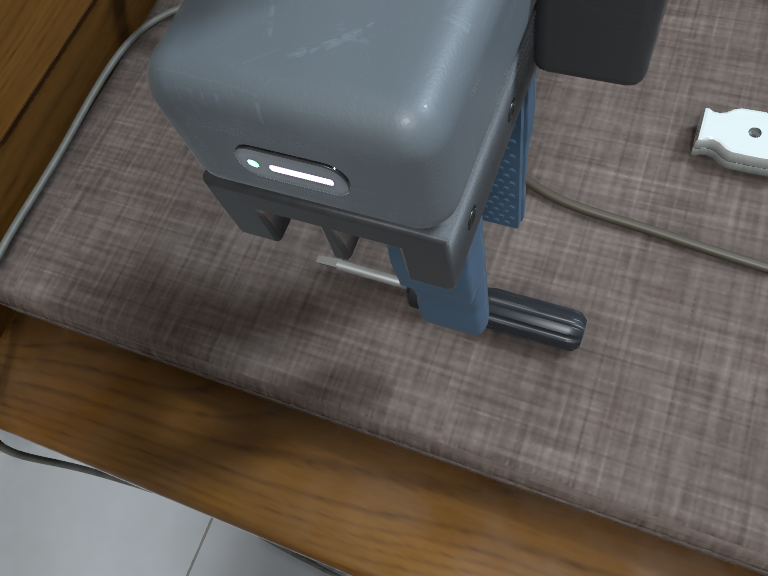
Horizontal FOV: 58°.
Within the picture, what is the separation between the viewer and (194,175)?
37.8 centimetres

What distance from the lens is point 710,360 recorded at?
29.3 cm

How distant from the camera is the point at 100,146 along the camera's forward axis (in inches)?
15.63

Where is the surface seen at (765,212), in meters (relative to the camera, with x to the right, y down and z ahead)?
(0.174, -0.034, 0.316)

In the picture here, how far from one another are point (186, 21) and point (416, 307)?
0.735 ft

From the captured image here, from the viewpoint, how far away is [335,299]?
1.095 feet

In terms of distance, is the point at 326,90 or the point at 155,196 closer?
the point at 326,90

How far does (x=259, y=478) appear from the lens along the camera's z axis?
340mm

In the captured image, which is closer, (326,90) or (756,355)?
(326,90)

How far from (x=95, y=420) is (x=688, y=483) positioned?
289 millimetres

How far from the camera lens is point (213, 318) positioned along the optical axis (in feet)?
1.117

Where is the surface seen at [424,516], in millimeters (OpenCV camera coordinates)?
(19, 106, 321)

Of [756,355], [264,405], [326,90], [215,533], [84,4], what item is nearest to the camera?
[326,90]

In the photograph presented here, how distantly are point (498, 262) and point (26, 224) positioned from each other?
0.849ft

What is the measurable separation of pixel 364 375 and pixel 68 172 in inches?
8.44

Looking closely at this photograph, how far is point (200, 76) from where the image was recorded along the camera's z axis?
0.317 ft

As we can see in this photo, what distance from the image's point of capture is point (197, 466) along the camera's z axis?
348mm

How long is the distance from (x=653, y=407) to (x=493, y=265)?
9.4cm

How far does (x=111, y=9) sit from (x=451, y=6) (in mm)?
387

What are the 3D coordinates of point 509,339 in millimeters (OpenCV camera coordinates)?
(56, 23, 311)

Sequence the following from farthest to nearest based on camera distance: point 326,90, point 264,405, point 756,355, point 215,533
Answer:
point 215,533 > point 264,405 > point 756,355 > point 326,90

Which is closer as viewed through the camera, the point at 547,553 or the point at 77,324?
the point at 547,553

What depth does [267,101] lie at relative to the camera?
0.094 metres
